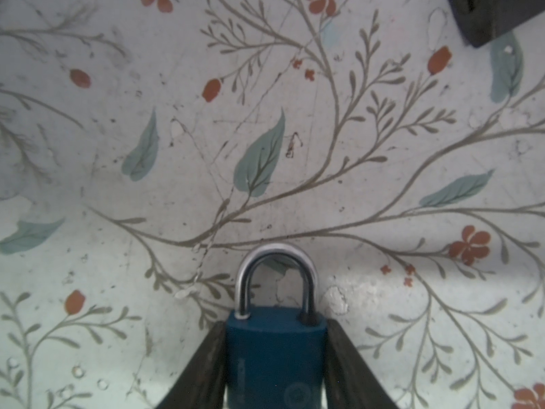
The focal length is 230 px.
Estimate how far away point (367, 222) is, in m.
0.09
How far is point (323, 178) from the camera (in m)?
0.09
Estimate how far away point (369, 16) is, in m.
0.08
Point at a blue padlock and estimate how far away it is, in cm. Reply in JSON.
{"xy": [275, 338], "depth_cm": 8.0}
